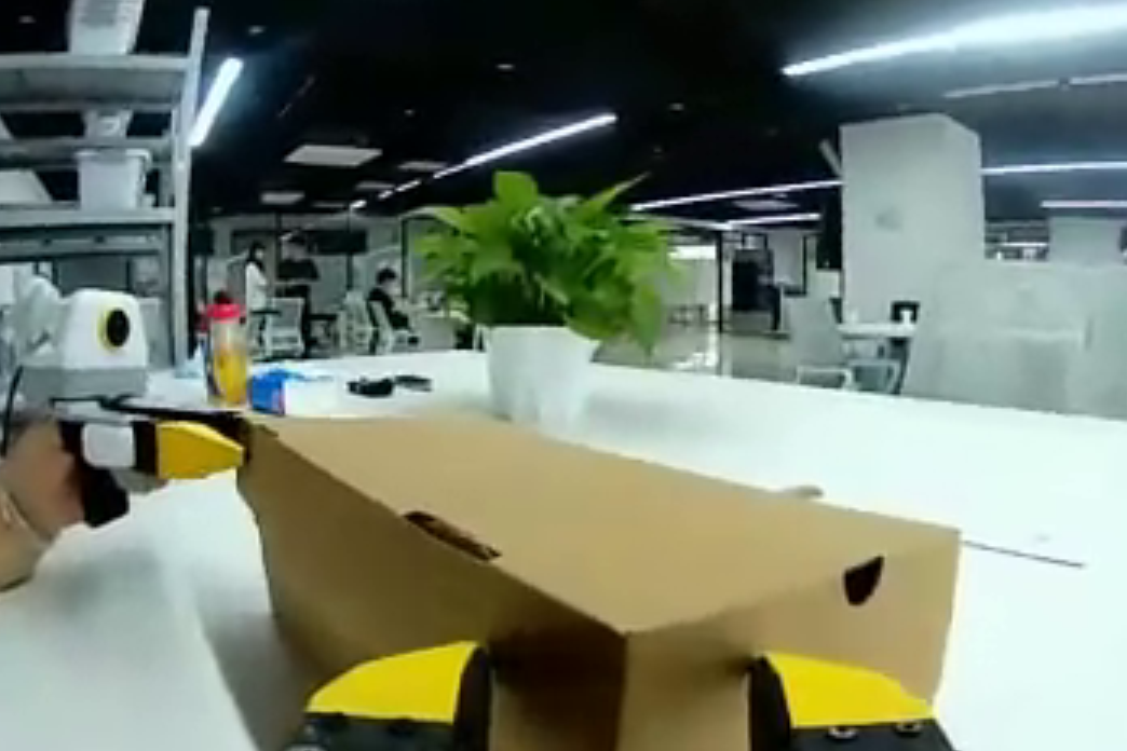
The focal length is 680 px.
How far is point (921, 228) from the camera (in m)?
5.29
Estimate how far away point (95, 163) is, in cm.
201.2
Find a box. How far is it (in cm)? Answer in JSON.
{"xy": [620, 581], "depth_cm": 13.1}
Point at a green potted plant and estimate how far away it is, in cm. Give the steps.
Location: (555, 273)
Opposite edges: (480, 326), (661, 233)
Size in the image = √((661 − 480)² + (326 − 233)²) = 203 px
Real size ≈ 27.1 cm
Distance = focal length × real size ÷ size in the image = 680 × 27.1 ÷ 203 = 90.8 cm
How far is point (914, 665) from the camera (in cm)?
16.6
